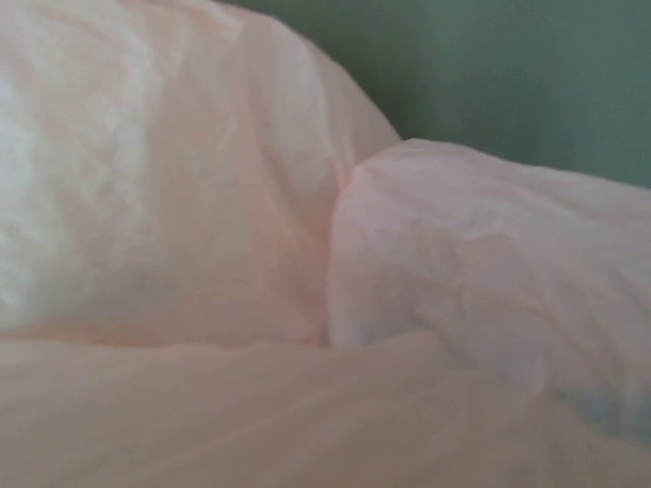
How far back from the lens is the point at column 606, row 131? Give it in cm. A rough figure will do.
Approximately 13 centimeters
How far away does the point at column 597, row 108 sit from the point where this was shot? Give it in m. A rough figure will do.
Approximately 0.13 meters
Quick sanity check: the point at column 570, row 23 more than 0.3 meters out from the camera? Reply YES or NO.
NO
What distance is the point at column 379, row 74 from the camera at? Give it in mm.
Approximately 149 millimeters
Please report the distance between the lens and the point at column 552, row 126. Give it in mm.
Approximately 133 millimeters
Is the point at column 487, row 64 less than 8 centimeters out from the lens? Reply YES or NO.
NO
